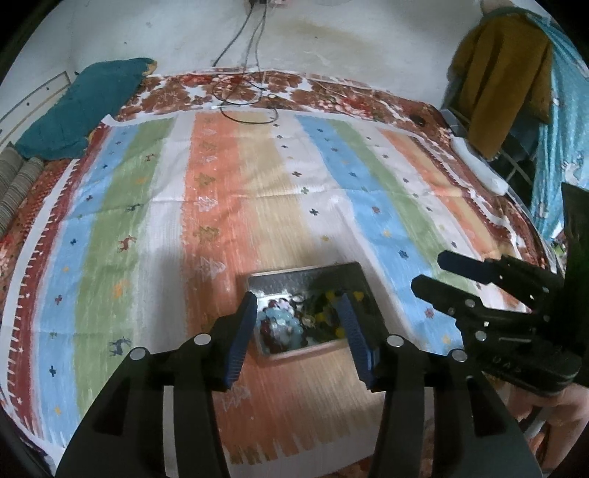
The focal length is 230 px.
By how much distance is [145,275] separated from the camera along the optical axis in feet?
0.854

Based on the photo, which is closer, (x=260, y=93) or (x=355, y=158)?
(x=355, y=158)

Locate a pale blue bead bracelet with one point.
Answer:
[284, 325]

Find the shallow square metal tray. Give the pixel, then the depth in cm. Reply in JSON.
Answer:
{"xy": [302, 276], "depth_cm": 26.8}

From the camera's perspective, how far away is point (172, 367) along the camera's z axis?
0.063 m

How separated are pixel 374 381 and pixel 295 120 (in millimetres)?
721

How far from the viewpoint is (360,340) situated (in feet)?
0.272

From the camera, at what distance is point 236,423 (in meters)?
0.179

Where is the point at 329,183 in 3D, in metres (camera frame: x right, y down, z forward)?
(0.067, -0.127, 0.469)

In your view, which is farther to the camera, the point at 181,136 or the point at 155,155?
the point at 181,136

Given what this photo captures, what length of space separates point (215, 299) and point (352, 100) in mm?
976

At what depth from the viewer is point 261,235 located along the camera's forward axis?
352 millimetres

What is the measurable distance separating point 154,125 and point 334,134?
55.0cm

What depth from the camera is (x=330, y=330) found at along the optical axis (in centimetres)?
27.9

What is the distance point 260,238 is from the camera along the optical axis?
1.141ft

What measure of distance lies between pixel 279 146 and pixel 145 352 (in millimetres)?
538

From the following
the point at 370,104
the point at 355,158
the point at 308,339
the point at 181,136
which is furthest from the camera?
the point at 370,104

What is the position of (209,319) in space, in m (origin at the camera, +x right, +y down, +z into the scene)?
(-0.107, 0.093, 0.246)

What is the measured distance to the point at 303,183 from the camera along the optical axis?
450 mm
